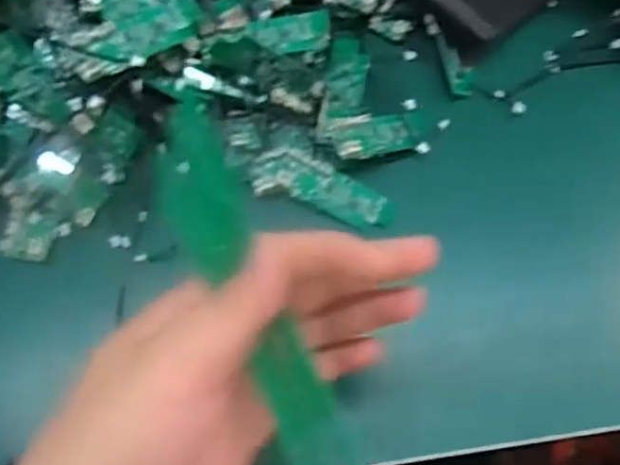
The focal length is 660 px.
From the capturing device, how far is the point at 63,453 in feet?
0.697

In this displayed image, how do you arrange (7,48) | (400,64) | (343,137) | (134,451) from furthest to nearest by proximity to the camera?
(400,64) → (343,137) → (7,48) → (134,451)

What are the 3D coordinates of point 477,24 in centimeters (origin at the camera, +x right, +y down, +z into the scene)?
(10.0, -12.5, 38.8)

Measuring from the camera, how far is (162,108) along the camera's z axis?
1.184 feet

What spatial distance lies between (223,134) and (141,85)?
0.167 ft

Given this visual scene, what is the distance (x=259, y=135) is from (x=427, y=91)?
10.7 centimetres

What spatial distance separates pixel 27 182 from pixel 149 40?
9.7cm

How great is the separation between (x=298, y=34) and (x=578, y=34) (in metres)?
0.193

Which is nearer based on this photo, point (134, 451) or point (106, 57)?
point (134, 451)

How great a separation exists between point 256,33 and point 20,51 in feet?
0.392

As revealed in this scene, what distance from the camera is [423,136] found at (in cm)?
38.7

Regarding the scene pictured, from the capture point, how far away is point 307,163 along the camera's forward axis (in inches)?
14.37

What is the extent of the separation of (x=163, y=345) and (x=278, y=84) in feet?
0.635

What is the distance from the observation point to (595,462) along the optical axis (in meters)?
0.661

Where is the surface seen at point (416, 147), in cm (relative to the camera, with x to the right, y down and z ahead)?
(6.2, -4.9, 37.8)

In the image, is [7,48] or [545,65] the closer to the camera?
[7,48]

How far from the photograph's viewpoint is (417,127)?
38.6 centimetres

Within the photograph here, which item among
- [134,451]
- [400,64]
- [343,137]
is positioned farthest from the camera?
[400,64]

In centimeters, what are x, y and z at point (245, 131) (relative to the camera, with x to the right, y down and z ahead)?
(-3.6, -5.7, 36.9)

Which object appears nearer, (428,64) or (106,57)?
(106,57)

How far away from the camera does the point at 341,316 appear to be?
266 millimetres

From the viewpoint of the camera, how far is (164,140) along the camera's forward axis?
36.5 cm

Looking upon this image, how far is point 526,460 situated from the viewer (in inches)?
25.68
